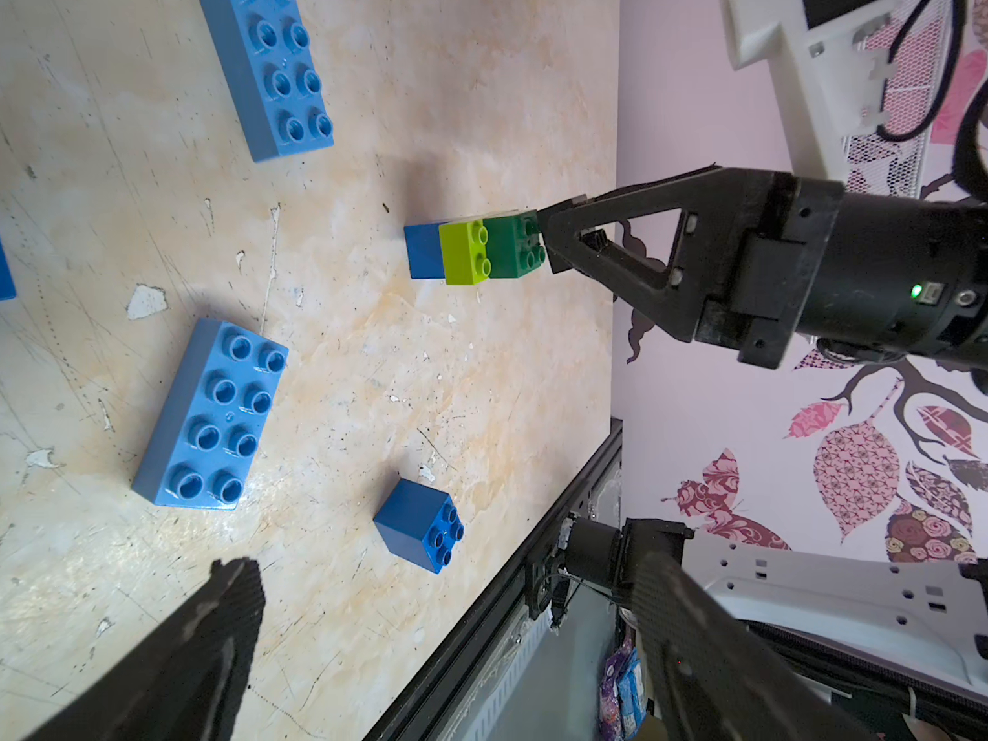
[request] Is the dark green brick still farther away than 11 inches along the line the tool tip is pointing?
A. Yes B. No
[reply] B
[request] How should I move, left or right, to get my gripper in line with the dark green brick?
A. right B. left
[reply] A
[request] Does the robot need to move its hand up or down, as its camera sees things, to point at the dark green brick?
A. down B. up
[reply] B
